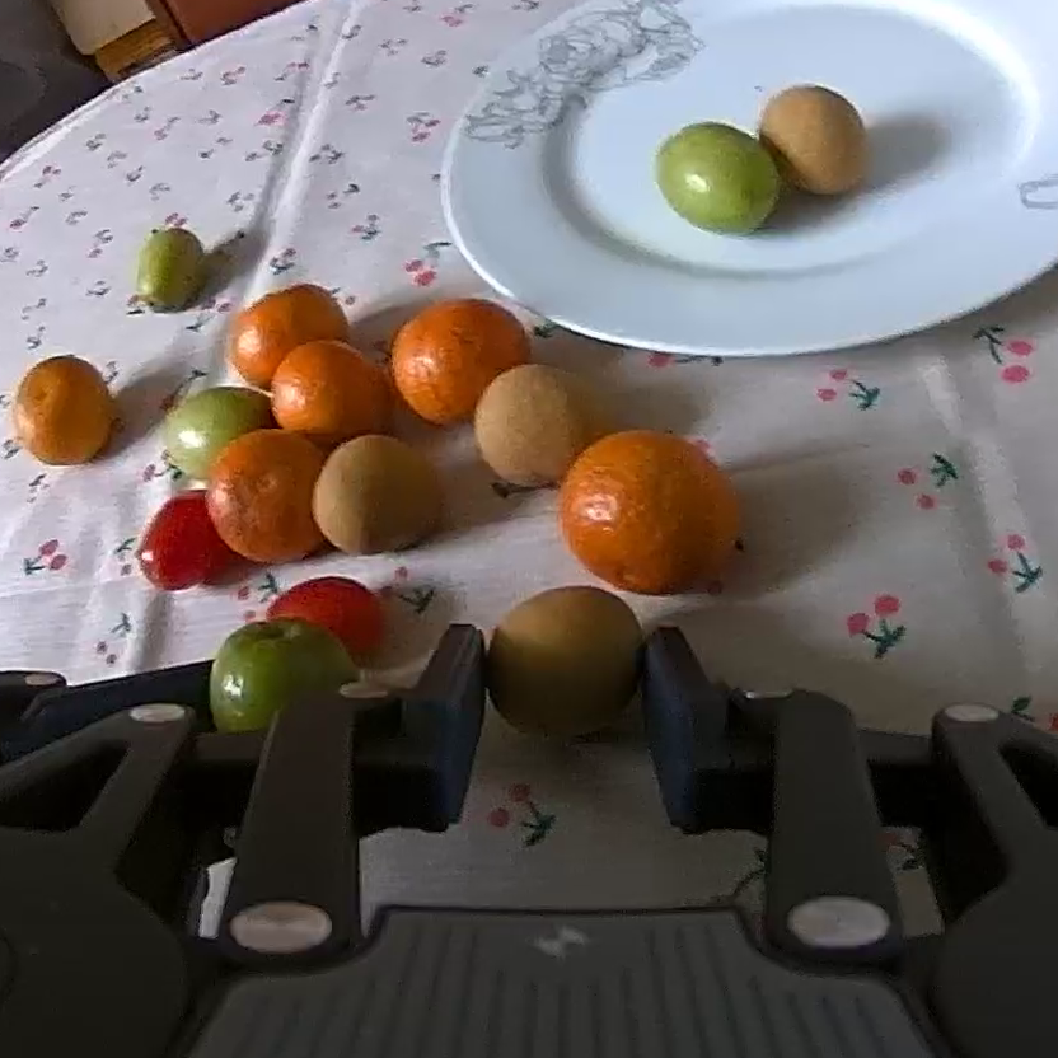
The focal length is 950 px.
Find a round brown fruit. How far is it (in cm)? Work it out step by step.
Pixel: (567, 658)
Endpoints: (552, 739), (575, 586)
Span in the image = sqrt((575 - 552)^2 + (739 - 586)^2) = 155 px
Physical span: about 2.4 cm
Distance = focal length * physical span / span in the image = 950 * 2.4 / 155 = 14.7 cm
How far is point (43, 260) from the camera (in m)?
0.383
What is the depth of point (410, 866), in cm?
16.7
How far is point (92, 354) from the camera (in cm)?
31.9
